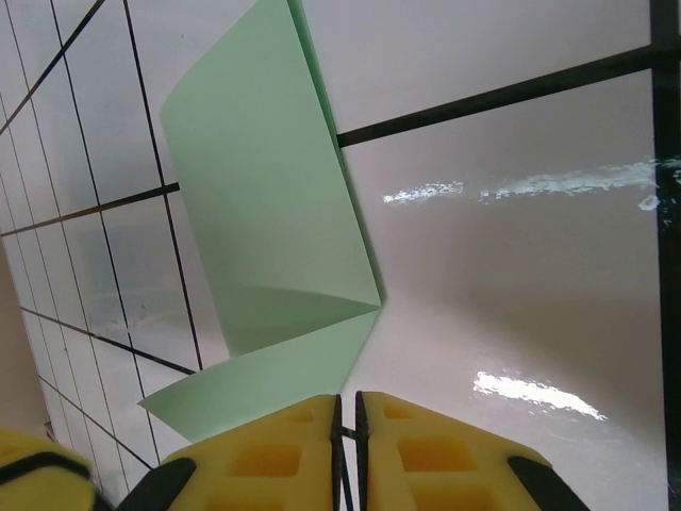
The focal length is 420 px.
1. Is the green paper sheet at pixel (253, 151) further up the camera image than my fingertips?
yes
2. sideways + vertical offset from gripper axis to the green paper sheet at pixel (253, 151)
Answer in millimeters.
34 millimeters left, then 39 millimeters up
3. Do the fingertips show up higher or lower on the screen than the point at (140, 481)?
higher
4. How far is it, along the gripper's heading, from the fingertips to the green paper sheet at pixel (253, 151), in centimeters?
8.8 centimeters
